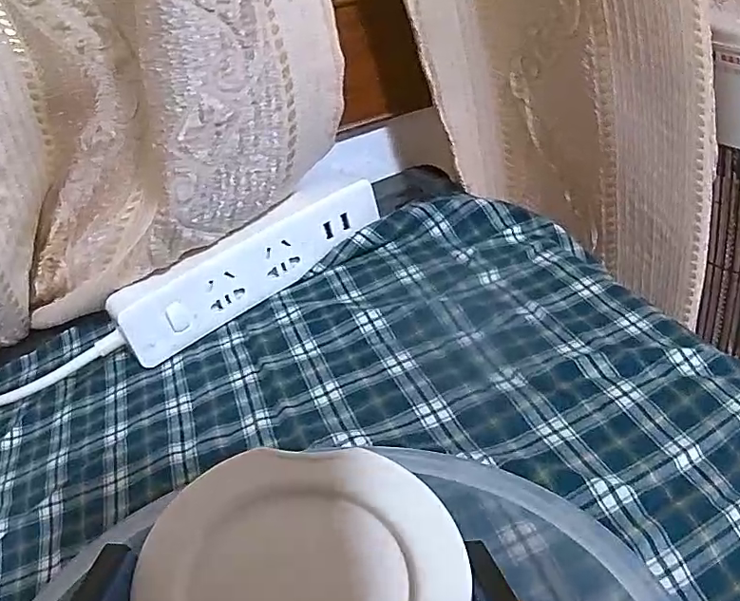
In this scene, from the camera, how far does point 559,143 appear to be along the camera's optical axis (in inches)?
17.47

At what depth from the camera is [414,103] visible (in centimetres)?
46.7

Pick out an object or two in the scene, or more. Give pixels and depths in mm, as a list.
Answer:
- power strip (247, 288): 358 mm

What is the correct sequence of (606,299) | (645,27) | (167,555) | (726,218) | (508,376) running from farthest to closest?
(726,218) > (645,27) > (606,299) > (508,376) > (167,555)

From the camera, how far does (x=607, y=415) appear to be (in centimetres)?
22.6

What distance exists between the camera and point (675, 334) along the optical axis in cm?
25.7

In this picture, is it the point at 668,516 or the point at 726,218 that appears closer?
the point at 668,516

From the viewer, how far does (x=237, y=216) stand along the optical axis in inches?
13.22

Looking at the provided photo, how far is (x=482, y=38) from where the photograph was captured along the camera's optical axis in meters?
0.43

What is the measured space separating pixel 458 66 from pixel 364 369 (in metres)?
0.26

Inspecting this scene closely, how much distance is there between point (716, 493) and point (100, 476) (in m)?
0.28

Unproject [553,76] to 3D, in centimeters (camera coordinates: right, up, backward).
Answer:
(14.3, 17.5, -41.3)

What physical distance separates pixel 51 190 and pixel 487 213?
0.966ft

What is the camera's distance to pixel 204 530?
105 millimetres

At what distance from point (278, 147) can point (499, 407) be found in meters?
0.18

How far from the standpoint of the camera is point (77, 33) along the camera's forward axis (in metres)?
0.34

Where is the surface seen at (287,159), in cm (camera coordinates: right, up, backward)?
(-4.6, 8.3, -33.3)

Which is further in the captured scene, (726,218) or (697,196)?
(726,218)
